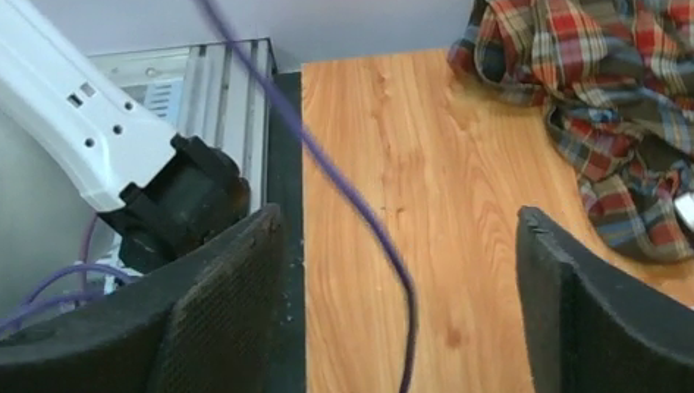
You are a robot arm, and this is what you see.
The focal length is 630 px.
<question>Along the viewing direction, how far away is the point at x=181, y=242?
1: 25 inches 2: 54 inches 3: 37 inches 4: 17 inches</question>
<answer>4</answer>
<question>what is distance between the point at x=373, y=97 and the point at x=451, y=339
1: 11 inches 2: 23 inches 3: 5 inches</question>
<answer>1</answer>
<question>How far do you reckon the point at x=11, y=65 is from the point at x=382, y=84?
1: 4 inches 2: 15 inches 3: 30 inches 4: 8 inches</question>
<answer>2</answer>
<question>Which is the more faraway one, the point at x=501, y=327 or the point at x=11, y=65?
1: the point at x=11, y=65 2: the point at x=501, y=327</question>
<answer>2</answer>
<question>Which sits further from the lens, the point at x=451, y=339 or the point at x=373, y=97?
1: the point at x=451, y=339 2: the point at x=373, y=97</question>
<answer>2</answer>
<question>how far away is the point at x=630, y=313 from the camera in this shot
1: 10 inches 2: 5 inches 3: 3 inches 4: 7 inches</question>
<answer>3</answer>
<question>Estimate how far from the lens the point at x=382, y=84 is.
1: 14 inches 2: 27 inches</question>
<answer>2</answer>
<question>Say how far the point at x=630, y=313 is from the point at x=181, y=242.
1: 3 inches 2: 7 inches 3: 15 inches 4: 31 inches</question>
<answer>3</answer>
